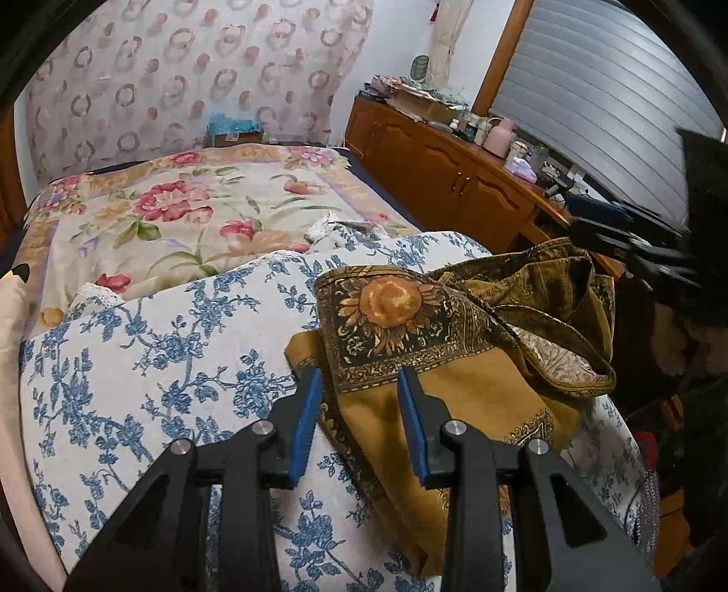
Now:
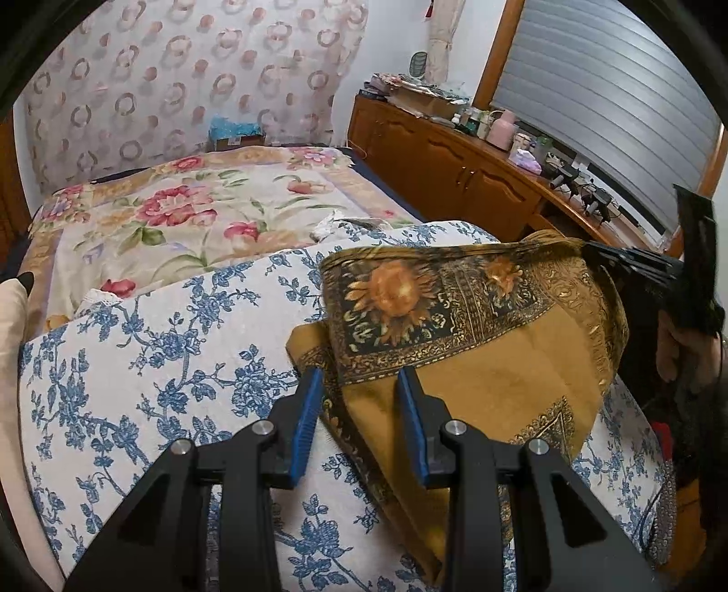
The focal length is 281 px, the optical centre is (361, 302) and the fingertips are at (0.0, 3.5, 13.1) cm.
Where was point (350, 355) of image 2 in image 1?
[345, 367]
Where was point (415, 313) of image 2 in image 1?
[413, 322]
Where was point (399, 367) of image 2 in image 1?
[395, 374]
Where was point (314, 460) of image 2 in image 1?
[311, 459]
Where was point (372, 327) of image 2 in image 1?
[364, 340]
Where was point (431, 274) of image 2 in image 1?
[429, 284]
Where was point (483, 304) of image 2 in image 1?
[480, 319]
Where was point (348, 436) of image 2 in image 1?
[342, 437]
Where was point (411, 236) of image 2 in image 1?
[404, 246]
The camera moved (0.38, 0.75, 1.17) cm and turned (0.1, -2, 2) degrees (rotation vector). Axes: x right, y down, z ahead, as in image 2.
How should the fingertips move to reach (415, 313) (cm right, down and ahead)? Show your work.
Same point in image 1: (413, 322)
Lens distortion: small
Without the rotation = (413, 322) rotated by (-0.1, 2, -2) degrees = (424, 321)
Parallax in x = 424 - 415 = 9 px, too small to triangulate
Depth ≈ 15.2 cm
Right of the camera = (x - centre x) · depth / focal length = (415 - 361) · 15.2 / 281 = 2.9 cm
Down from the camera = (y - centre y) · depth / focal length = (313 - 302) · 15.2 / 281 = 0.6 cm
From the fingertips = (right, down, depth) - fingertips = (2.9, 0.6, 15.2) - (0.0, 3.5, 13.1) = (2.9, -2.9, 2.1) cm
Between the fingers? no
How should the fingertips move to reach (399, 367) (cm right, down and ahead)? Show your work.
Same point in image 1: (395, 374)
Lens distortion: small
Without the rotation = (395, 374) rotated by (-0.1, 2, -2) degrees = (408, 373)
Parallax in x = 408 - 399 = 9 px, too small to triangulate
Depth ≈ 13.7 cm
Right of the camera = (x - centre x) · depth / focal length = (399 - 361) · 13.7 / 281 = 1.9 cm
Down from the camera = (y - centre y) · depth / focal length = (367 - 302) · 13.7 / 281 = 3.2 cm
From the fingertips = (right, down, depth) - fingertips = (1.9, 3.2, 13.7) - (0.0, 3.5, 13.1) = (1.9, -0.3, 0.6) cm
Between the fingers? maybe
